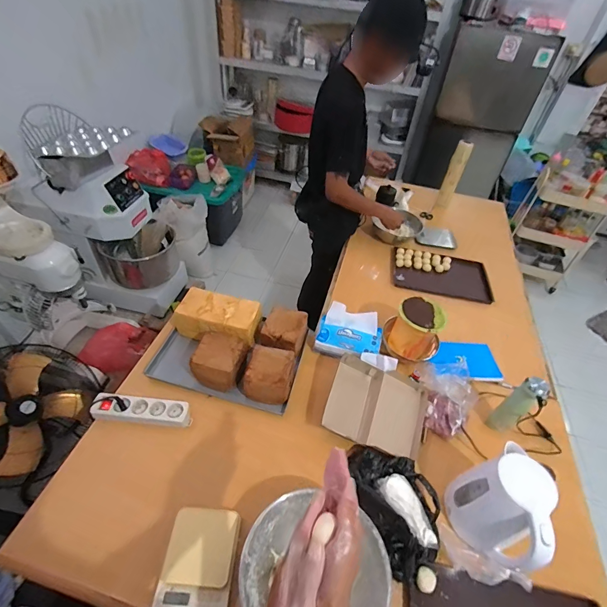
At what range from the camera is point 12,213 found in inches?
45.80

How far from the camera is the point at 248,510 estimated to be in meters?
0.74

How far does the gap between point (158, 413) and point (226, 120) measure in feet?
7.21

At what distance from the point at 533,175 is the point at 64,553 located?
2.71 metres

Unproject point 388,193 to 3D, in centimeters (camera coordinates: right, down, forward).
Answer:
(36.6, -47.6, 149.6)

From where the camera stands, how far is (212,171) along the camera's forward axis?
2202 mm

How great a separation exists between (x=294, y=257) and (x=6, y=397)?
66.94 inches

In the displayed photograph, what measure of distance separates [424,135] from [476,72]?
43.7cm

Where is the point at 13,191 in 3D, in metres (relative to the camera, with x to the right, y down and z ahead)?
(-1.134, -0.437, 1.358)

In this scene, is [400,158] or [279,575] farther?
[400,158]

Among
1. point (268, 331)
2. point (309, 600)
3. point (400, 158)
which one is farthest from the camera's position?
point (400, 158)

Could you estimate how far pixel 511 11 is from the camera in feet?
6.47

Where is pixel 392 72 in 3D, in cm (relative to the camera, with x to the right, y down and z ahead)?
(28.1, -72.9, 109.5)

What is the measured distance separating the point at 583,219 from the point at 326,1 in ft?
6.58

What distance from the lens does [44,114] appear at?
4.504 feet

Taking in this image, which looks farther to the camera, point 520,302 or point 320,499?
point 520,302

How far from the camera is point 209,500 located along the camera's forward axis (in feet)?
2.47

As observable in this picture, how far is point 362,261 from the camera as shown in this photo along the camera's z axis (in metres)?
1.34

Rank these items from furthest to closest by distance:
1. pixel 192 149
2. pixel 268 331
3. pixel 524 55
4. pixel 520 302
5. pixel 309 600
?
pixel 192 149
pixel 524 55
pixel 520 302
pixel 268 331
pixel 309 600

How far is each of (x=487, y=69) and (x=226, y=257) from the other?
1961mm

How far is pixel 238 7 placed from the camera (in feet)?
7.40

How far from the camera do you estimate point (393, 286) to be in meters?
1.29

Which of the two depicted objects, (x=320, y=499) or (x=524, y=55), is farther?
(x=524, y=55)
